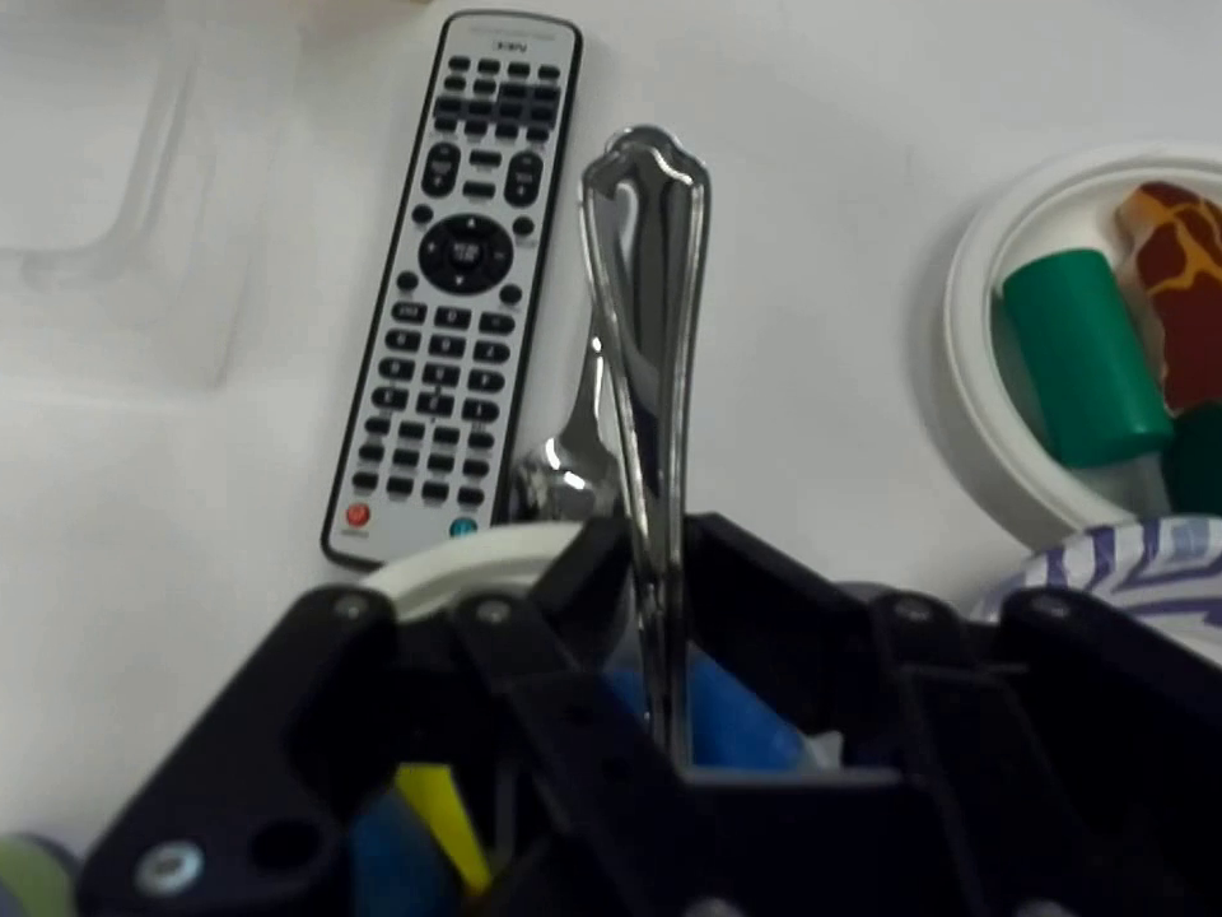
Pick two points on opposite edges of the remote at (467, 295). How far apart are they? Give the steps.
Physical size: about 4.9 cm
Opposite edges: (382, 278), (535, 309)
Size in the image = sqrt((535 - 382)^2 + (309 - 278)^2) = 156 px
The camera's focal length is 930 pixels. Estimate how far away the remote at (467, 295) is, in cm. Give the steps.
Distance from the camera = focal length * physical size / size in the image = 930 * 4.9 / 156 = 29.2 cm
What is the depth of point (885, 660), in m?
0.106
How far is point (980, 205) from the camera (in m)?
0.316
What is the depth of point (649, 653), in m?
0.160
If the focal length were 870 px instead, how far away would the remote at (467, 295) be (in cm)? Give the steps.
Distance from the camera = focal length * physical size / size in the image = 870 * 4.9 / 156 = 27.3 cm
